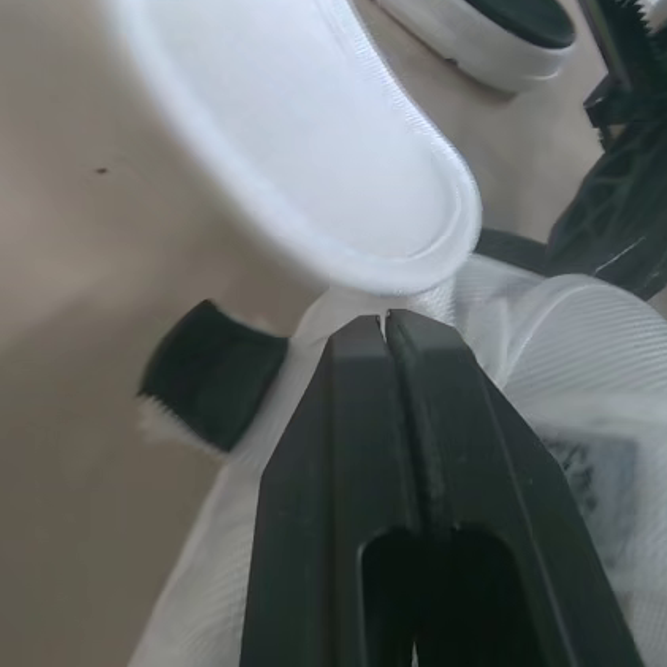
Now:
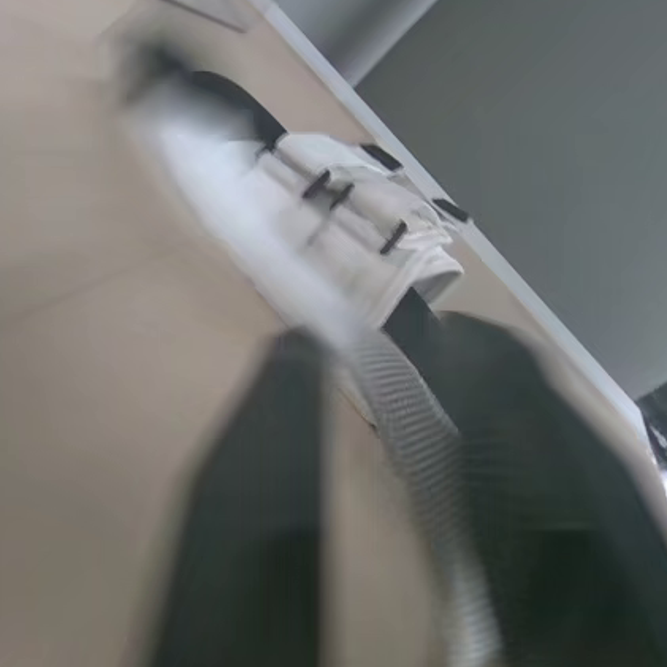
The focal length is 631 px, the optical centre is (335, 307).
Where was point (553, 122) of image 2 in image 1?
out of view
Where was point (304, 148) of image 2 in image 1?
out of view
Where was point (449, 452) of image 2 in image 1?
on the gripper
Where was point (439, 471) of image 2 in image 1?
on the gripper
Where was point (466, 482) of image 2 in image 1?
on the gripper
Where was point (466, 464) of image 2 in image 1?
on the gripper
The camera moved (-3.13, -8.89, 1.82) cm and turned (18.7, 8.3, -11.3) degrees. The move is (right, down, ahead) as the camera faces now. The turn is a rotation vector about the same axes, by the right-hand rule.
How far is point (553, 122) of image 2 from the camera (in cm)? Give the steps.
Same point in image 1: out of view, so can't triangulate
Depth by eye ≈ 85.1 cm
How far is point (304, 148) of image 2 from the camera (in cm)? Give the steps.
Same point in image 1: out of view, so can't triangulate
Depth by eye ≈ 26.8 cm
